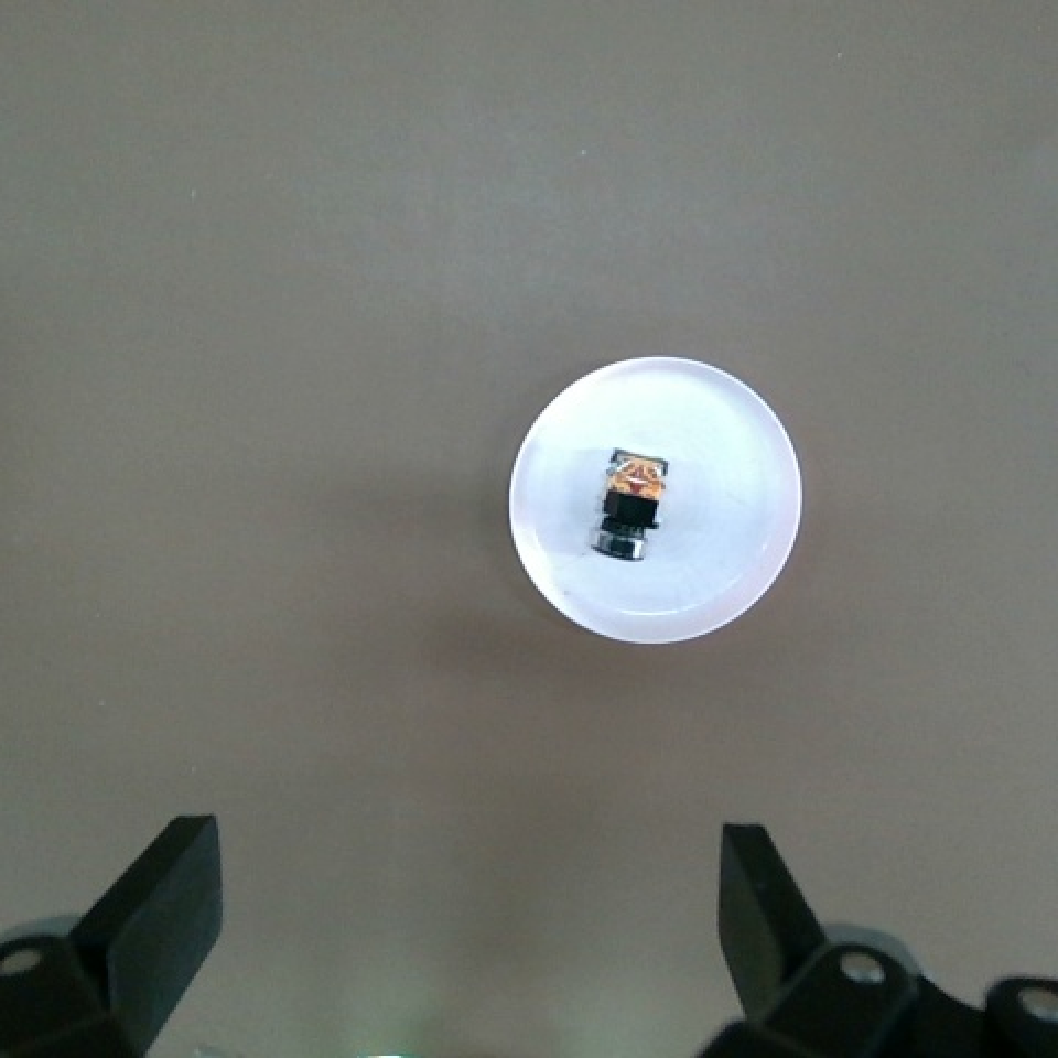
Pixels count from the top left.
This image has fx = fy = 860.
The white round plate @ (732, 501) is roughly 18.6 cm across.
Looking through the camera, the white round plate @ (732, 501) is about 55.9 cm away.
